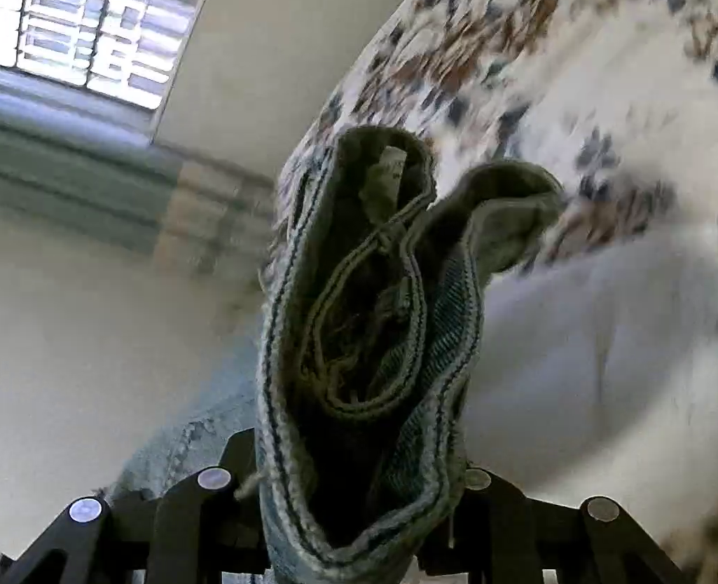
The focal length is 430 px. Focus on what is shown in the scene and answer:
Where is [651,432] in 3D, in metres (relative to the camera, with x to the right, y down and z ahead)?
(0.157, 0.075, 0.182)

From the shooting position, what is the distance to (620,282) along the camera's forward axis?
0.748ft

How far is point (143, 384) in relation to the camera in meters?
1.719

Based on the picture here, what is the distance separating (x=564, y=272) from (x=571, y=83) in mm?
165

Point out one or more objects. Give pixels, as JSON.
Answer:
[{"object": "faded blue denim pants", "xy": [367, 342]}]

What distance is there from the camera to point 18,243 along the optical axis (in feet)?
5.285

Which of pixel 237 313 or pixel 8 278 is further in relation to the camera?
pixel 237 313

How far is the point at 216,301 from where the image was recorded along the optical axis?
2131mm

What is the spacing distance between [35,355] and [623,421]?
2009 mm

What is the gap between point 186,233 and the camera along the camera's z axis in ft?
6.871

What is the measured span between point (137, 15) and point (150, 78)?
1.298ft

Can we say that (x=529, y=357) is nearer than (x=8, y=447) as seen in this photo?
Yes

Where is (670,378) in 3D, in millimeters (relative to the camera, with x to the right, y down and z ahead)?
(166, 47, 182)

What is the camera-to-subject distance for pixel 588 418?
0.726ft

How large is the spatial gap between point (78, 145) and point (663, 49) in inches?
89.56

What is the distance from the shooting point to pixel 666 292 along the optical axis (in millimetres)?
198

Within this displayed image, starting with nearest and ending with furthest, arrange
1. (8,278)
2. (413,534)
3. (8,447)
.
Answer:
(413,534) → (8,447) → (8,278)

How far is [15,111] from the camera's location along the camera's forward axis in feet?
5.031
